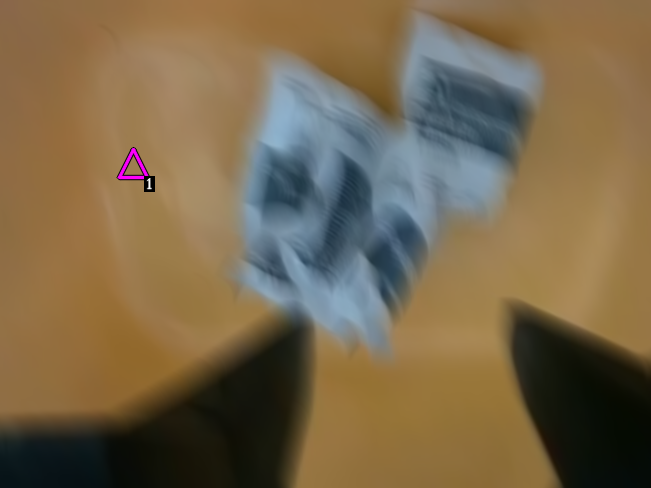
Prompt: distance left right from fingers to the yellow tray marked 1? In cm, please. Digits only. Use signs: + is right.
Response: -8.3

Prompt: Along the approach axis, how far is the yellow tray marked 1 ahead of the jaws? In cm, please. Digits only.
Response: 4.1

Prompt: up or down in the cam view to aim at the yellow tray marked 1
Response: up

